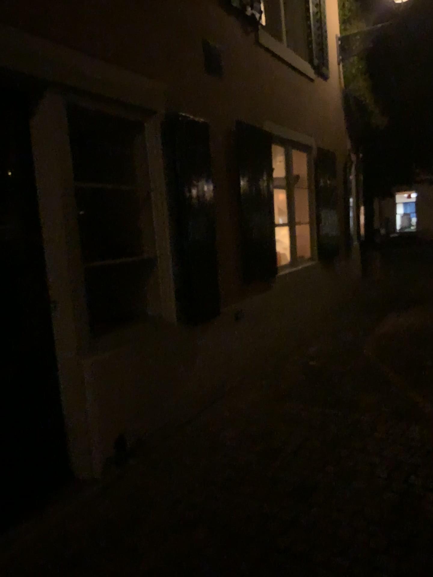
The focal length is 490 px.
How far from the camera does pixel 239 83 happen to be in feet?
15.1

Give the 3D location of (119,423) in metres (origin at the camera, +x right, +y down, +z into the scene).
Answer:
(-0.58, 0.86, 2.95)

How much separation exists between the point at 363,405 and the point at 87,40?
10.1ft

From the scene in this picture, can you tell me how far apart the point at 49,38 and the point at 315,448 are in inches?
111

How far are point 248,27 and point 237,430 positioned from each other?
392 centimetres

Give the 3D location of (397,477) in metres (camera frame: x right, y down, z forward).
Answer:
(1.02, 1.10, 2.72)

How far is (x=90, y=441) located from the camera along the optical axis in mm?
2846

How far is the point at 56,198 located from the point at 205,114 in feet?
5.74

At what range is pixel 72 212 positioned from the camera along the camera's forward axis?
2775mm

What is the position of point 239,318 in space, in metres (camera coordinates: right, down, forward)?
(0.21, 0.32, 4.41)

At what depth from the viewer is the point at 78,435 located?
2.84 metres

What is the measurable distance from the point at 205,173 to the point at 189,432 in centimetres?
188

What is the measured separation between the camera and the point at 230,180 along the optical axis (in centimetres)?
431

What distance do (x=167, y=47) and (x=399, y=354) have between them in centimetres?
342

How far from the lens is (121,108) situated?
313 cm

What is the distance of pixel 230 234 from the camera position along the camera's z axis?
14.1 feet

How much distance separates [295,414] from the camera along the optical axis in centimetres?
359

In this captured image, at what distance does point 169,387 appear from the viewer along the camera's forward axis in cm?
344
